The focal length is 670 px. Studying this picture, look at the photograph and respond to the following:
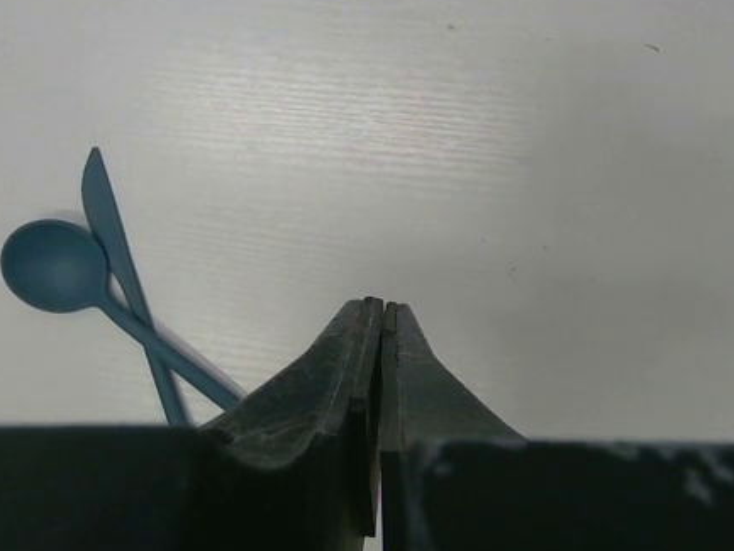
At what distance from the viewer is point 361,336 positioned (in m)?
0.117

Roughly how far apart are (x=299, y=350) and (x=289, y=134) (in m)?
0.099

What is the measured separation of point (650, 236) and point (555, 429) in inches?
3.89

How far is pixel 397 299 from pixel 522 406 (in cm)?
7.6

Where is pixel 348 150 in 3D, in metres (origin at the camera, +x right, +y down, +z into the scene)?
(-0.008, -0.057, 0.299)

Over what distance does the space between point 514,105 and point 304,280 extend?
0.406 ft

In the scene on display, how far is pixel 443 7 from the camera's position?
0.949 ft

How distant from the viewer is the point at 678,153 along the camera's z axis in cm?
28.9

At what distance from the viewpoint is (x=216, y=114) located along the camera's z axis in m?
0.301

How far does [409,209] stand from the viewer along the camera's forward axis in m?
0.300

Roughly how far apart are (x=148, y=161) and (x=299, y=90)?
0.076m

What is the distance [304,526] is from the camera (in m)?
0.053

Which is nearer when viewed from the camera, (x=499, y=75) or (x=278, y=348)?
(x=499, y=75)

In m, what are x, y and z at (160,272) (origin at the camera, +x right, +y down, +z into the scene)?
(-0.095, -0.002, 0.311)

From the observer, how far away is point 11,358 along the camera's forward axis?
320 millimetres

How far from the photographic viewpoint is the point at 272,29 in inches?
11.63

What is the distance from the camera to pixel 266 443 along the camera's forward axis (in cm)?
7.4

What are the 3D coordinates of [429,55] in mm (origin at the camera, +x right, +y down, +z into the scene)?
(28, -99, 292)

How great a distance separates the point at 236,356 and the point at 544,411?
14.5cm
